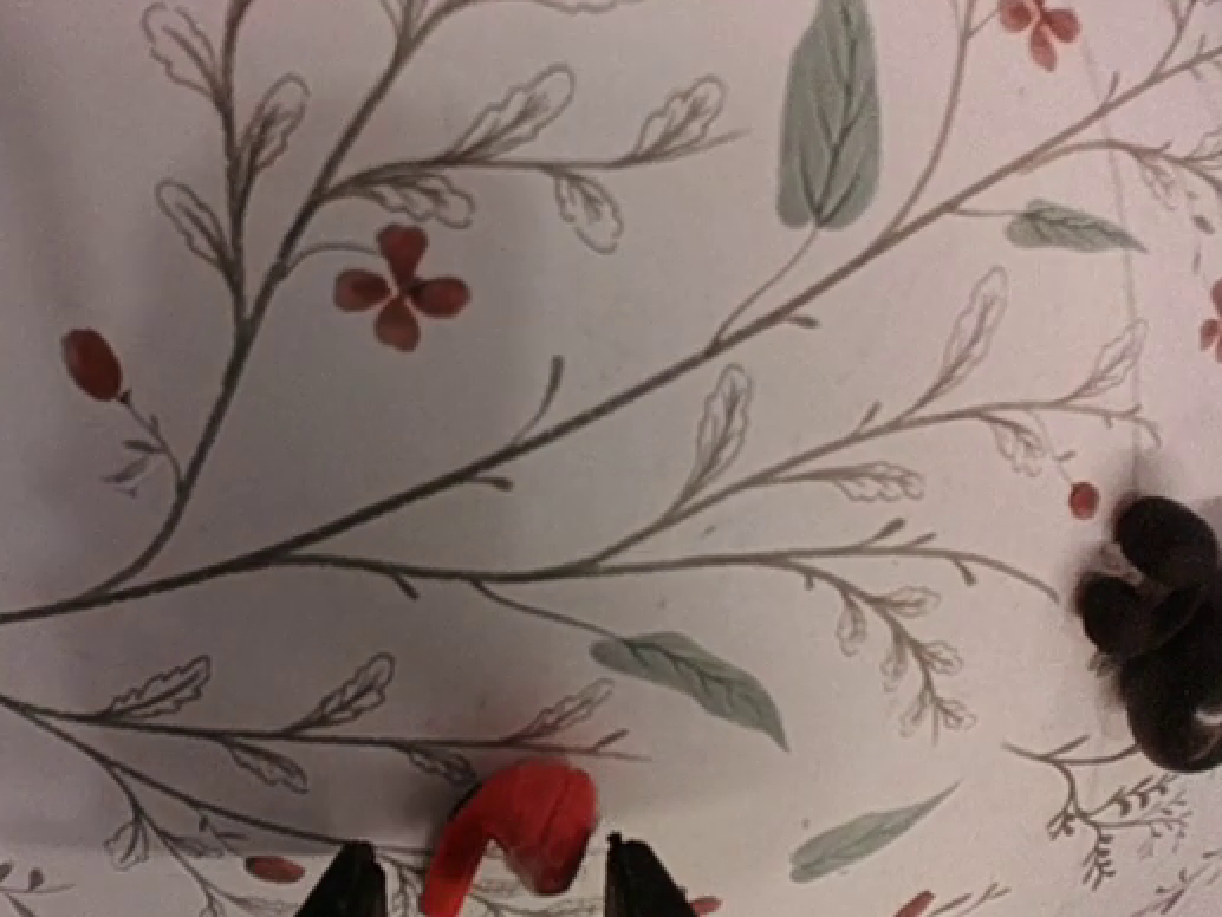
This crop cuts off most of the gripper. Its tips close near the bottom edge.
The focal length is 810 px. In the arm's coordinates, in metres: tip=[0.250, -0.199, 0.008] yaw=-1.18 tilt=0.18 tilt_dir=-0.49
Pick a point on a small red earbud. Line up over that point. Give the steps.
Small red earbud: pixel (535, 807)
Where the gripper would land: (491, 849)
Offset right in the picture ≈ 0.005 m
Offset up in the picture ≈ 0.010 m
Picture right, in the arm's axes = (cos(yaw), sin(yaw)) = (cos(-1.18), sin(-1.18)) = (0.381, -0.925)
Picture up, in the arm's axes = (-sin(yaw), cos(yaw)) = (0.925, 0.381)
Move = offset right × picture right + offset up × picture up = 0.005 × (0.381, -0.925) + 0.010 × (0.925, 0.381) = (0.011, -0.001) m
New position = tip + move = (0.250, -0.199) + (0.011, -0.001) = (0.261, -0.200) m
Distance to move = √(0.011² + (-0.001)²) = 0.011 m
Lined up before the move (within 0.02 m)? 0.011 < 0.02, so yes
